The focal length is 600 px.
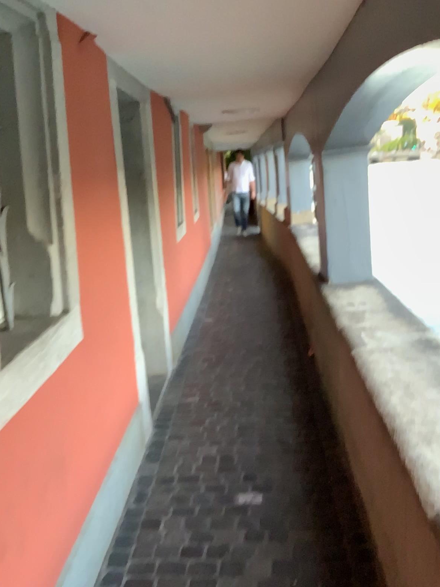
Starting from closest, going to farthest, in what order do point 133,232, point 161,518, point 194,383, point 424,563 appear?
point 424,563, point 161,518, point 133,232, point 194,383

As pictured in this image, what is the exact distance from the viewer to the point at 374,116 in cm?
298

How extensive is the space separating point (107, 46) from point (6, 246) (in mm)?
1102

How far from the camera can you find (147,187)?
3984 millimetres

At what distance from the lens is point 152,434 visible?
329 centimetres

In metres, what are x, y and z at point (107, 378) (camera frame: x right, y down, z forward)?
(-0.48, 0.36, 2.54)

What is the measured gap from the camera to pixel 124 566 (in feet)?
7.15

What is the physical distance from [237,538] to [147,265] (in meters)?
2.09

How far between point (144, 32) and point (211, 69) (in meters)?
1.00

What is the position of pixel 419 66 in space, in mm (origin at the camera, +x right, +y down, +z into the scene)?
(644, -734, 1952)

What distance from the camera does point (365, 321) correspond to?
2950 mm

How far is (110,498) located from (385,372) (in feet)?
3.87

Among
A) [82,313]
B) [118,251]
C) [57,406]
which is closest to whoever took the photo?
[57,406]

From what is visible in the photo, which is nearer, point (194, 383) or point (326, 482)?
point (326, 482)

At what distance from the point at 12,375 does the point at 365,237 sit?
289 centimetres

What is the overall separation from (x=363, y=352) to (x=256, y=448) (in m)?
0.86

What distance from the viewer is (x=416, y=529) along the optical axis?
1.64 metres

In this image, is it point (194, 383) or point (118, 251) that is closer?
point (118, 251)

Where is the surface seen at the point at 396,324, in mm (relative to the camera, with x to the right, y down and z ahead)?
(854, 151, 2917)

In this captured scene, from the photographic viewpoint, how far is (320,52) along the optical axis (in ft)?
9.63

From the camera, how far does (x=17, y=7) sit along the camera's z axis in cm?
175

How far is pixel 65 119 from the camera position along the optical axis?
223cm

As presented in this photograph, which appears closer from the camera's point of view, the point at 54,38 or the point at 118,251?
the point at 54,38
